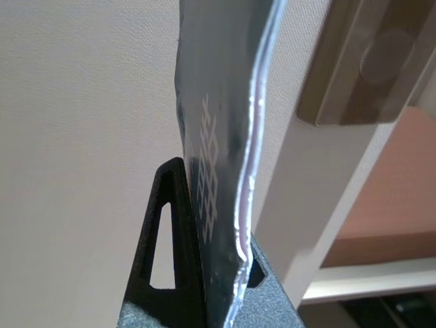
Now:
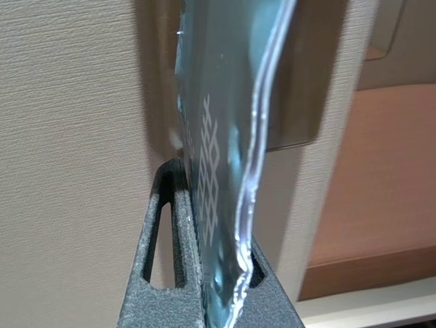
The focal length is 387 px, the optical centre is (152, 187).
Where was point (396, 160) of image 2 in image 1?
[384, 165]
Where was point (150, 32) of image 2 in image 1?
[325, 46]
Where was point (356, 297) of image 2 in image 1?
[345, 270]
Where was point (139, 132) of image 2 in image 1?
[290, 106]
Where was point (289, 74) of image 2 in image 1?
[393, 81]
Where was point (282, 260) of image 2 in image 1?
[336, 210]
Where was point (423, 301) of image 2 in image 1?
[396, 278]
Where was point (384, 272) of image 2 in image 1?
[370, 251]
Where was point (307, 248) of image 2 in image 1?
[352, 205]
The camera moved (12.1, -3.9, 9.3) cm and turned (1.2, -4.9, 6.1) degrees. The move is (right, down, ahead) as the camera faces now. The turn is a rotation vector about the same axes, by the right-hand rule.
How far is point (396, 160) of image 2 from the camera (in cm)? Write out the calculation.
Match in image 1: (384, 165)
Lens distortion: small
Without the rotation = (384, 165) rotated by (-1.2, 4.9, -6.1) degrees = (428, 144)
Disparity in x = 428 - 396 = 32 px
Pixels from centre = 428 - 152 = 276 px
Depth = (focal length × move right - pixels from centre × move ahead) / disparity = (387 × 12.1 - 276 × 9.3) / 32 = (4682.7 - 2566.8) / 32 = 2115.9 / 32 = 66.1 cm
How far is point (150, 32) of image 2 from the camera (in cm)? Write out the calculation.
Match in image 1: (325, 46)
Lens distortion: small
Without the rotation = (325, 46) rotated by (-1.2, 4.9, -6.1) degrees = (348, 30)
Disparity in x = 348 - 150 = 198 px
Pixels from centre = 348 - 152 = 196 px
Depth = (focal length × move right - pixels from centre × move ahead) / disparity = (387 × 12.1 - 196 × 9.3) / 198 = (4682.7 - 1822.8) / 198 = 2859.9 / 198 = 14.4 cm
